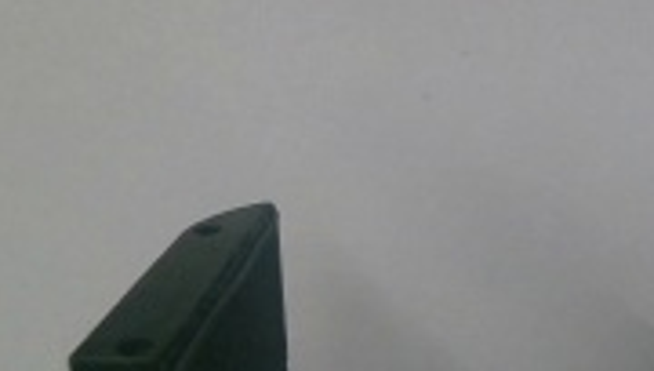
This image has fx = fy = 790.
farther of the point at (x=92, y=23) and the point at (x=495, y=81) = point at (x=92, y=23)
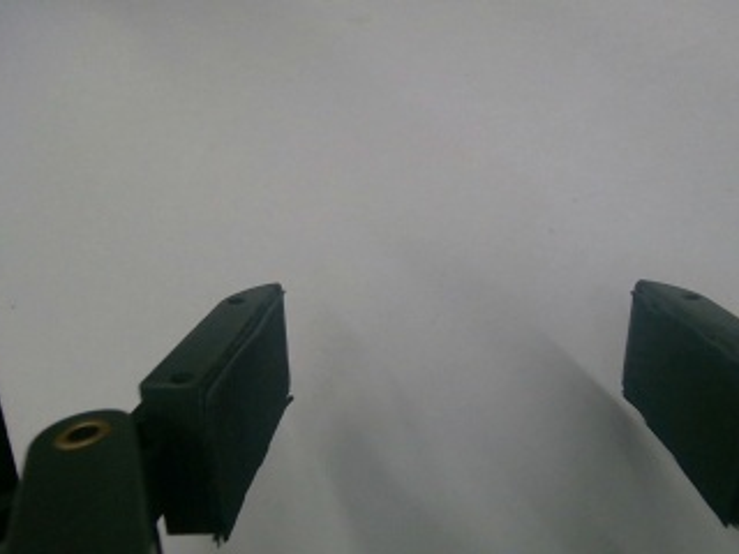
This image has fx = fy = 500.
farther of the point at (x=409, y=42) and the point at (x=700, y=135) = point at (x=409, y=42)
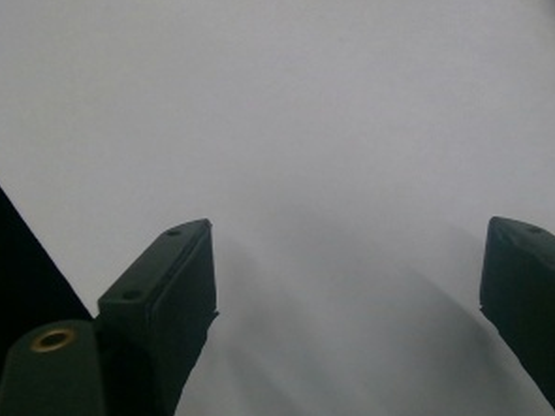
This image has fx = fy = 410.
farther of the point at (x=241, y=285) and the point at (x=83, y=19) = point at (x=83, y=19)
